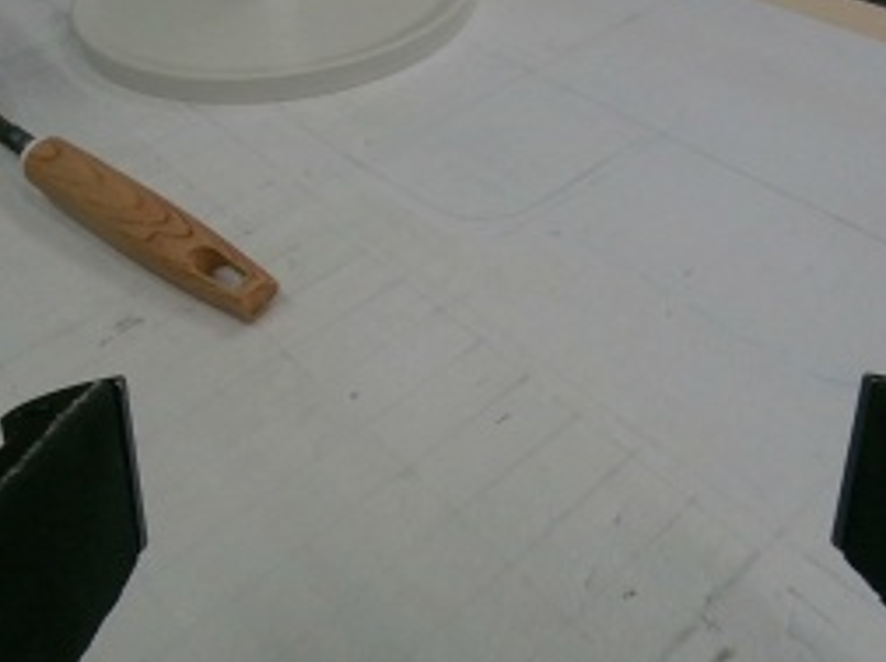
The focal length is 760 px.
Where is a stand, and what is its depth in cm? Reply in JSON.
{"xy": [278, 29], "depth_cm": 36.0}
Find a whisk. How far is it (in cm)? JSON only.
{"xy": [40, 152], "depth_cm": 28.2}
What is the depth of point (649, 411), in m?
0.217
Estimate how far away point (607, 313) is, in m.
0.242
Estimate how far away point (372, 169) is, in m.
0.300
